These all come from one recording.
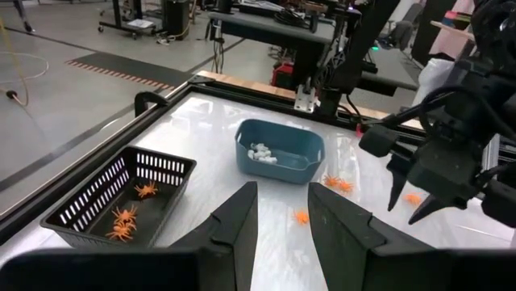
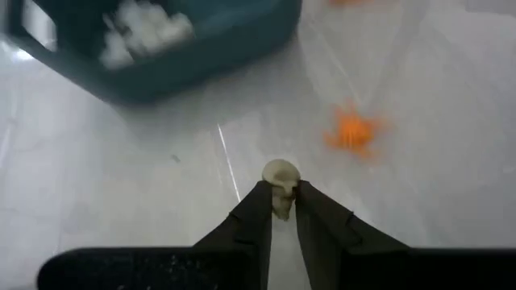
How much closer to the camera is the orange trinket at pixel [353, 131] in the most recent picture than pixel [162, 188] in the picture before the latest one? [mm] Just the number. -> 259
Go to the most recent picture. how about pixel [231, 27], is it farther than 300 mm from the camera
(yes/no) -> No
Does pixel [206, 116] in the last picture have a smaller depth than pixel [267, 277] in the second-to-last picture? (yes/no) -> Yes
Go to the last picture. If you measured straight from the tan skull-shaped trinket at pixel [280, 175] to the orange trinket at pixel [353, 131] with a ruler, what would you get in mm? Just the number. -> 50
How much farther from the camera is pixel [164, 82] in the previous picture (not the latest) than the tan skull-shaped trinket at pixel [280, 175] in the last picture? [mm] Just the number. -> 2624
